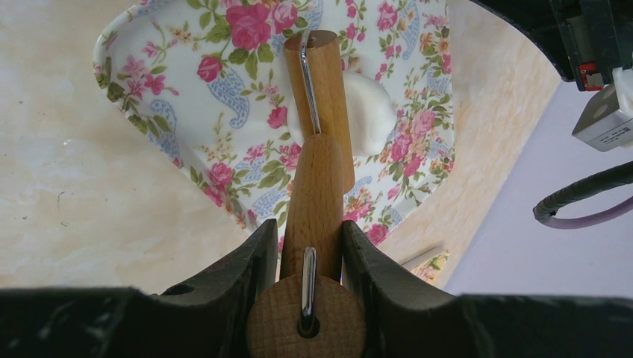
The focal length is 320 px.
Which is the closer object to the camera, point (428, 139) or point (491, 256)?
point (428, 139)

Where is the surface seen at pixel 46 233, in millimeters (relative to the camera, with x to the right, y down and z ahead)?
(-139, 27, 164)

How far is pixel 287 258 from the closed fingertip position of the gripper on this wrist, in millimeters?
53

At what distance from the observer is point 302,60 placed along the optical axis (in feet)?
0.54

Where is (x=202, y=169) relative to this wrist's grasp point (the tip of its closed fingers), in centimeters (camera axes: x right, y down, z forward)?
(-6.4, -2.7, 4.4)

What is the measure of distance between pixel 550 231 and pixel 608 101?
395mm

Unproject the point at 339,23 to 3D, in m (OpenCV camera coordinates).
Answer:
(0.014, -0.099, 0.201)

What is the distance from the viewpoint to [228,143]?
19.9 cm

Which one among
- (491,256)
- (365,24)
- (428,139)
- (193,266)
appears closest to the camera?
(365,24)

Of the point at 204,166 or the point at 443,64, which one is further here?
the point at 443,64

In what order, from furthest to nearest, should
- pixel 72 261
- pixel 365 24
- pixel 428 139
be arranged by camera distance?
pixel 428 139
pixel 365 24
pixel 72 261

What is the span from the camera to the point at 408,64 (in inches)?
10.20

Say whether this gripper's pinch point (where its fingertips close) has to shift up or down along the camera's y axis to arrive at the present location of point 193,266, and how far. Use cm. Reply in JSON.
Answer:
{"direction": "down", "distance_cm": 4.2}

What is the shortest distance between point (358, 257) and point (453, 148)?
0.29 m

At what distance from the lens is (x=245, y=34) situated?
17.1 cm

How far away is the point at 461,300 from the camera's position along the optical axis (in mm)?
34

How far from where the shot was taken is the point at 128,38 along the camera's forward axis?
14.2cm

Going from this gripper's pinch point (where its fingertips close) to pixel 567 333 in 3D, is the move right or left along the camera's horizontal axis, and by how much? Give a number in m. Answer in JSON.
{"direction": "right", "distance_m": 0.029}

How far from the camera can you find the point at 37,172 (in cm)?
14.9

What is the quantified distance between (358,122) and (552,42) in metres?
0.12

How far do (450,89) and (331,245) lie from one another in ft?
0.75

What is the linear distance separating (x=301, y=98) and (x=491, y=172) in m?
0.43

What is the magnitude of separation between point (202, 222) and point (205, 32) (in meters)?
0.12

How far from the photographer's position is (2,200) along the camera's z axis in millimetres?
147

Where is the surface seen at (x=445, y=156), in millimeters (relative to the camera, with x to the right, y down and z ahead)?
(144, -28, 361)

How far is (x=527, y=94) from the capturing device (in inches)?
17.23

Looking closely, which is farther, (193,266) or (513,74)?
(513,74)
